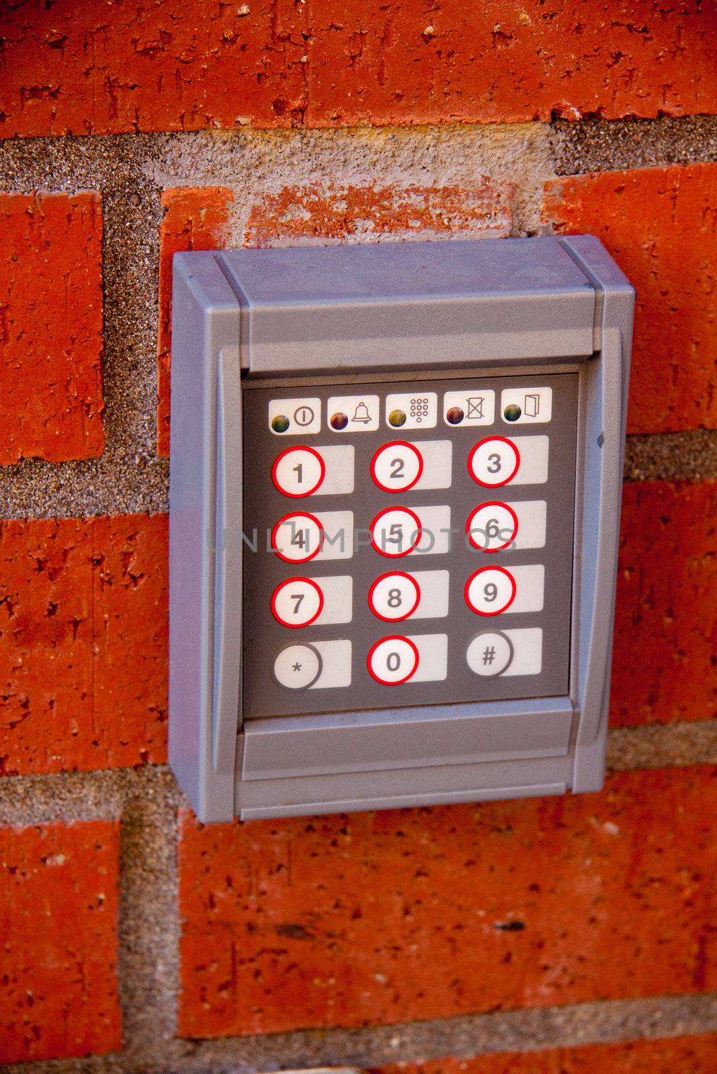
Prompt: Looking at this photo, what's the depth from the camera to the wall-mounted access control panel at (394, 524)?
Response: around 42.1 centimeters

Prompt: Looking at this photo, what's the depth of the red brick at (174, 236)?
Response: around 43.2 centimeters

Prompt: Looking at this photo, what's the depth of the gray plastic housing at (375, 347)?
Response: around 40.1 centimeters

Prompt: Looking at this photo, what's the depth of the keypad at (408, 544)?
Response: around 42.3 centimeters

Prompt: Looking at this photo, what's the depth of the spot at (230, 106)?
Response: around 42.7 centimeters

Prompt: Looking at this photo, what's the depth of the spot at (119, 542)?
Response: around 44.7 centimeters

